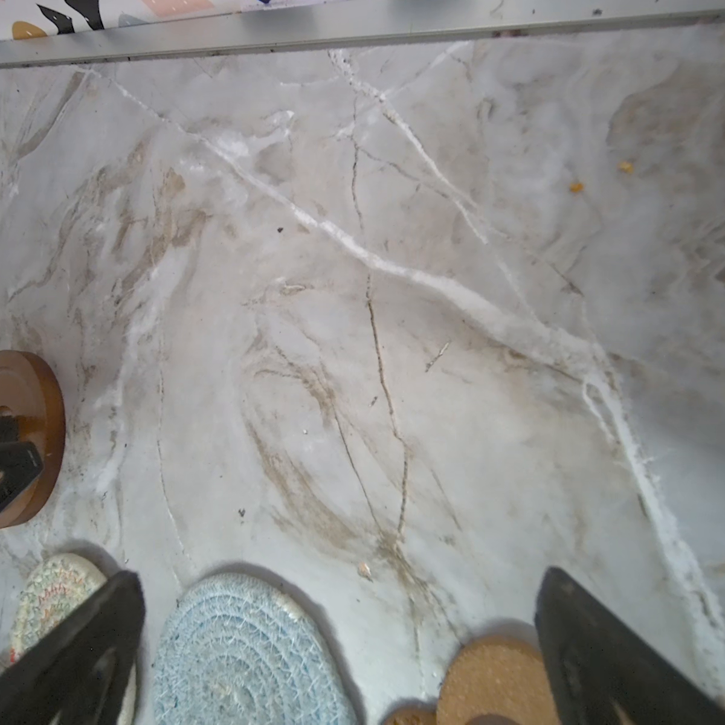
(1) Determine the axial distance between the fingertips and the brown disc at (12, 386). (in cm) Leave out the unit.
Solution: 17.4
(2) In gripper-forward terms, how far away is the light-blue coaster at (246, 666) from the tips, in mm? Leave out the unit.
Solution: 42
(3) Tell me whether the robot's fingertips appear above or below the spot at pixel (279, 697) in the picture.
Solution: above
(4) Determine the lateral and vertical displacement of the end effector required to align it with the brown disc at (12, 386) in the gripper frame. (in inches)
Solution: left: 8.4, down: 1.9
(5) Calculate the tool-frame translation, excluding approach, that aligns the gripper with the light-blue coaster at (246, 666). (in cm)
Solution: left: 4.0, down: 10.7
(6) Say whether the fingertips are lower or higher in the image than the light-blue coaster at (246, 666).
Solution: higher
